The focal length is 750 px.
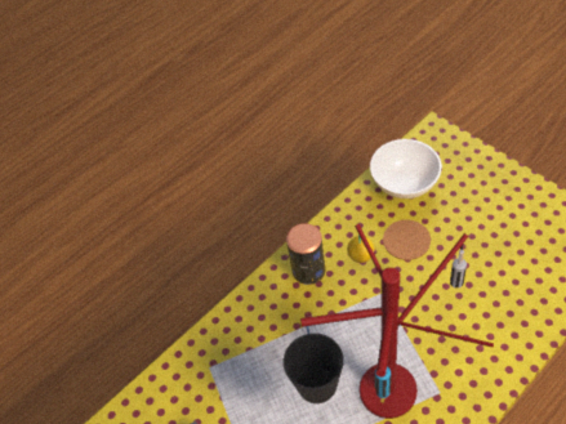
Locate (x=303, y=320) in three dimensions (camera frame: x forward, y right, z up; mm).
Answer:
(1056, 29, -154)

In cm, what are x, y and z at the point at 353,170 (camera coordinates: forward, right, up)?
(253.6, 24.2, 14.1)

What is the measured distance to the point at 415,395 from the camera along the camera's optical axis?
50.51 inches

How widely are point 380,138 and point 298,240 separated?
1.316 m

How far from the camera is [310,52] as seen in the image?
2907 mm

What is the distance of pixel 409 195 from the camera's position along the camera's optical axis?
149.2cm

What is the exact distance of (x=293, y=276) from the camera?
57.57 inches

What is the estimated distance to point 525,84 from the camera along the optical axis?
269.0 cm

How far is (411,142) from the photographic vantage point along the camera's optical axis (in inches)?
61.76

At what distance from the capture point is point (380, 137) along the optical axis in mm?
2612

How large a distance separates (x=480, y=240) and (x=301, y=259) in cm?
37.3

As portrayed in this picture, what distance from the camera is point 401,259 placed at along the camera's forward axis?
1.463m

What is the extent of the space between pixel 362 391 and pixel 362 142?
1430 millimetres

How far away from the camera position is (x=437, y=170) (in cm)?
153.1

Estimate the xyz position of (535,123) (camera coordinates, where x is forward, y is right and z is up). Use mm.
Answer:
(2576, 885, 312)

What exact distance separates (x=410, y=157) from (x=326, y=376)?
61.8 cm

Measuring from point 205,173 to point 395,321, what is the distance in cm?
161.2
